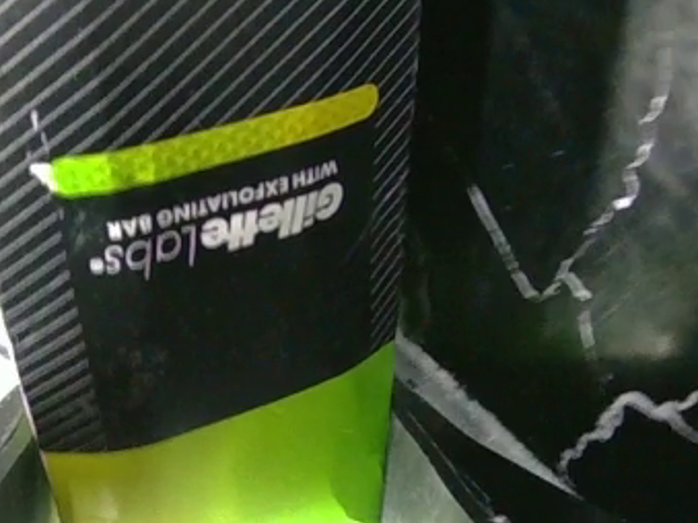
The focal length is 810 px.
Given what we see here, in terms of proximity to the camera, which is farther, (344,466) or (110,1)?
(344,466)

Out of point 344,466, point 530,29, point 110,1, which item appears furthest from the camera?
point 344,466

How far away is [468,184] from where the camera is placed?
4.39 inches

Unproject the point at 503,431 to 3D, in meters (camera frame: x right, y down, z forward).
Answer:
(0.022, 0.025, 0.121)

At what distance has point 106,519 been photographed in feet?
0.344

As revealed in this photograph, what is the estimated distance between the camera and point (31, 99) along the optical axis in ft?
0.240

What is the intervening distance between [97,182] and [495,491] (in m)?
0.054

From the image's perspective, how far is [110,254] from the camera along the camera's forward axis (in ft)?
0.274

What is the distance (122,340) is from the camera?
0.296 feet

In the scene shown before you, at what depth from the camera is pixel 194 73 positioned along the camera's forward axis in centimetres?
7.7

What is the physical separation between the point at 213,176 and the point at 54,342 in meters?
0.027

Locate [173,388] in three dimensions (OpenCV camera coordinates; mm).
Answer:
(-21, 16, 97)

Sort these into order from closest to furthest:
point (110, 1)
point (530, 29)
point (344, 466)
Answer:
point (110, 1)
point (530, 29)
point (344, 466)

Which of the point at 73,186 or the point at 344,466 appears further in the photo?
the point at 344,466

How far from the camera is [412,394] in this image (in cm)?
12.7

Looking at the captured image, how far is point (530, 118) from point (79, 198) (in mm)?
53

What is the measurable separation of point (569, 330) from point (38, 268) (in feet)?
0.209

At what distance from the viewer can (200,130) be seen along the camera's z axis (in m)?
0.081

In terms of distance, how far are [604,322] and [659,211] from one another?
1.7 centimetres

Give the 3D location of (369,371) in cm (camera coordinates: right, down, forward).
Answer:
(0.3, 1.5, 11.3)

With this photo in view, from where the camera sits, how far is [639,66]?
3.29 inches
